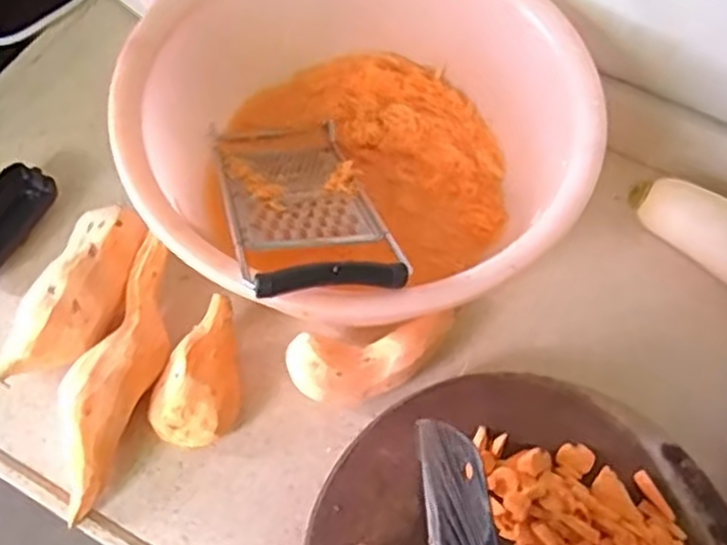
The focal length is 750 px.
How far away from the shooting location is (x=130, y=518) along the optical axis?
21.16 inches

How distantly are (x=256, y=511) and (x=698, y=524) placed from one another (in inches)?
12.34

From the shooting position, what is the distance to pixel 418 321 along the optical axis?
0.580 m

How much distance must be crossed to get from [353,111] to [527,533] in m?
0.402

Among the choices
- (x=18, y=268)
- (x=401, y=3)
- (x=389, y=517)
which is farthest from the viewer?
(x=401, y=3)

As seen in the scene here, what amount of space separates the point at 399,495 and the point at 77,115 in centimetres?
46.6

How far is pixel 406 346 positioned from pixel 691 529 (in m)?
0.235

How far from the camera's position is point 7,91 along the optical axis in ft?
2.358

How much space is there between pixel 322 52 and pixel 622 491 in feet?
1.521

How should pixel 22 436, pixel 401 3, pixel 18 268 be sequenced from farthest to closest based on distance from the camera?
1. pixel 401 3
2. pixel 18 268
3. pixel 22 436

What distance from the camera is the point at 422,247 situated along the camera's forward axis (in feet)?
2.083

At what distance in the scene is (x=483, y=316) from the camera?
631 millimetres

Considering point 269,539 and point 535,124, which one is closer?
point 269,539

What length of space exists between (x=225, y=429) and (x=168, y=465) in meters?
0.054

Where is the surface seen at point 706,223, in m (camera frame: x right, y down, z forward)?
(0.281, -0.040, 0.627)

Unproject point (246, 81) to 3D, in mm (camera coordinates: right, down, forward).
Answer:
(-106, -172, 684)

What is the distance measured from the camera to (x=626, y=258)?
0.673 meters

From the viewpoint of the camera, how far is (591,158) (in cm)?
54.5

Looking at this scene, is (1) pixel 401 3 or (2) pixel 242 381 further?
(1) pixel 401 3

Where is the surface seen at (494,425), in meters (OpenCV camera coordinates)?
(0.095, 0.112, 0.542)

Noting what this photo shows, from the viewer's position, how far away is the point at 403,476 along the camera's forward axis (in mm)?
523

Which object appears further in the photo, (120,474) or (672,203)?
(672,203)

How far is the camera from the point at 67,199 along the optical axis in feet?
2.179
